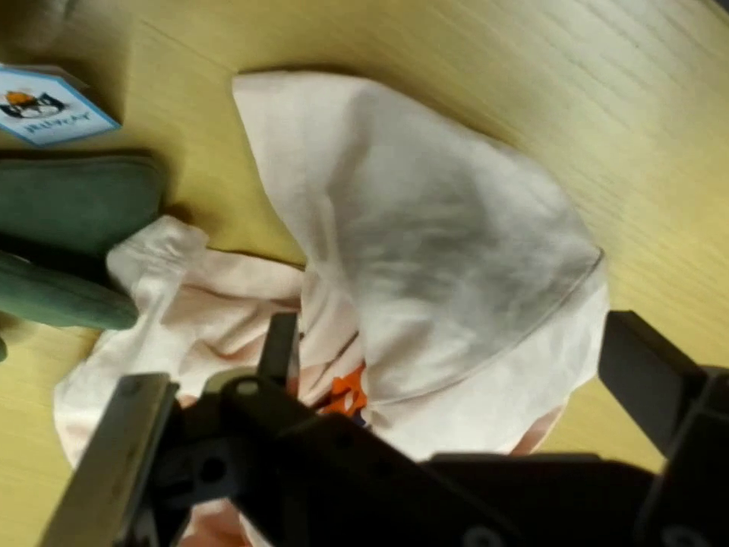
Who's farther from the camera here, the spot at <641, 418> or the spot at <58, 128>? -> The spot at <58, 128>.
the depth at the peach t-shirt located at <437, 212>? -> 216 mm.
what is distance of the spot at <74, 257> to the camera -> 221 mm.
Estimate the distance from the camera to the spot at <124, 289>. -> 222 mm.
